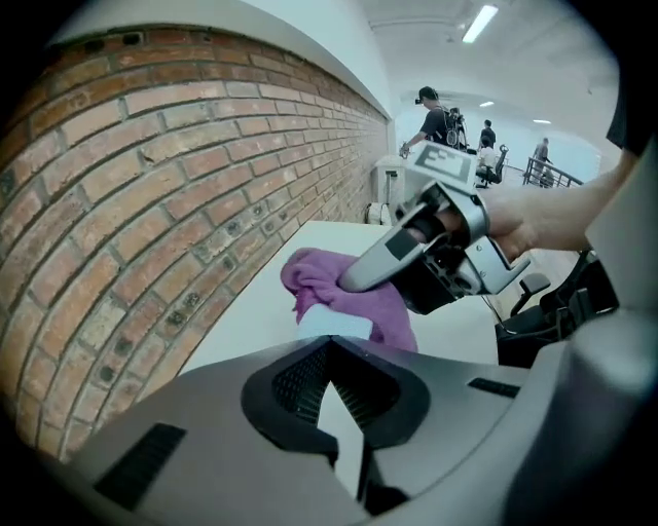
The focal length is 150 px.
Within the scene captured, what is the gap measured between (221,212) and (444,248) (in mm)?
426

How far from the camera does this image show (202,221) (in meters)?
0.281

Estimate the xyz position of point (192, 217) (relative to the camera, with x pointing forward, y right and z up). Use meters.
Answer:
(0.261, -0.283, 0.094)

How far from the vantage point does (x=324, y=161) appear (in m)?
0.706

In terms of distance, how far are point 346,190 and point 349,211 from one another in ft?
0.506

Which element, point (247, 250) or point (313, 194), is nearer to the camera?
point (247, 250)

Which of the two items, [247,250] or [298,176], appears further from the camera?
[298,176]

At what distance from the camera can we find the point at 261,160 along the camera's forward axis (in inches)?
15.32

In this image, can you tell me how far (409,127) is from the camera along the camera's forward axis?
2542 millimetres

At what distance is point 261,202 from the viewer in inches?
16.74

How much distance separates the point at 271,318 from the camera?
1.110ft

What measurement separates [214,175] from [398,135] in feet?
13.411

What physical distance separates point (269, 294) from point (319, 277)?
0.297 m

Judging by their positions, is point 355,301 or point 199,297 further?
point 199,297

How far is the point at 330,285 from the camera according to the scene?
0.451 feet

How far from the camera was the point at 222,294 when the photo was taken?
1.151 ft

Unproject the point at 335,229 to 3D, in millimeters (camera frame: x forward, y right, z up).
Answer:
(567, 30, 120)
